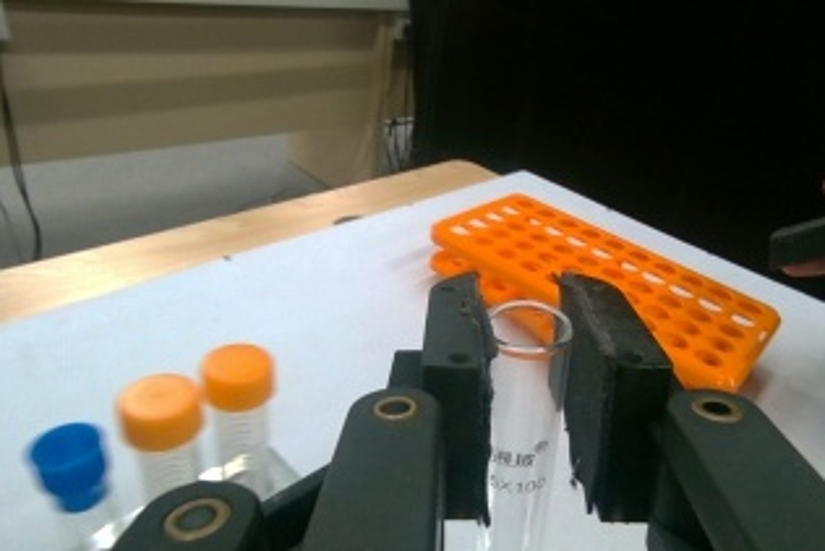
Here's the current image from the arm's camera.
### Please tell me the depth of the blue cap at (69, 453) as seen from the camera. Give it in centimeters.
roughly 14.0 cm

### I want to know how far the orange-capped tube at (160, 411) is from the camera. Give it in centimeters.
roughly 14.9 cm

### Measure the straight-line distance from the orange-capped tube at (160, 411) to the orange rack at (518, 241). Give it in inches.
roughly 12.9 in

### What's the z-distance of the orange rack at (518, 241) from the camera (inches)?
roughly 17.4 in

